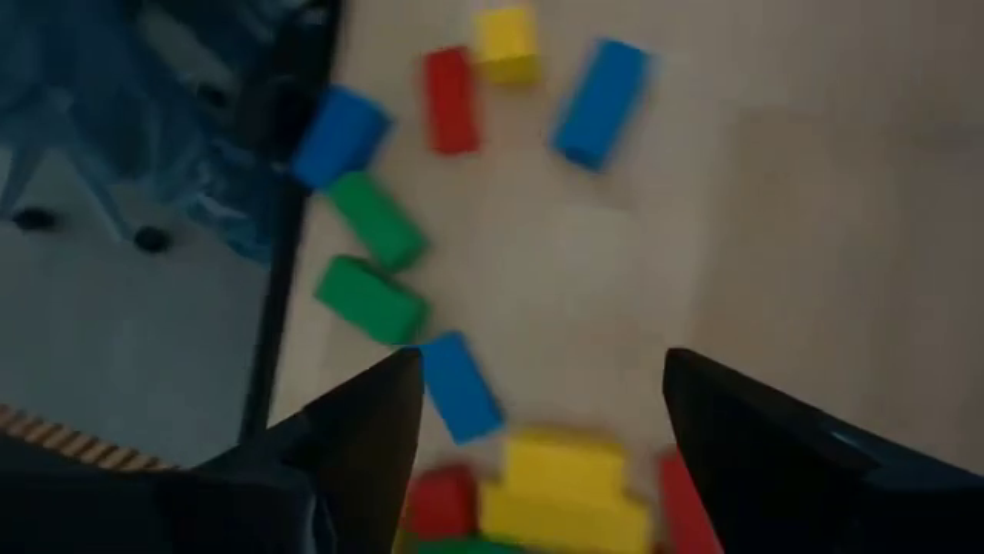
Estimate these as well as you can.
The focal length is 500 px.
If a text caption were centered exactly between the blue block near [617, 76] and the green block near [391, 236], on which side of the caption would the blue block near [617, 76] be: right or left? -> right
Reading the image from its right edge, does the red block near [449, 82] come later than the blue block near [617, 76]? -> yes
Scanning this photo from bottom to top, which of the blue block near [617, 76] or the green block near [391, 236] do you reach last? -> the blue block
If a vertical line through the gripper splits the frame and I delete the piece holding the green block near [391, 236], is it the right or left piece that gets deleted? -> left
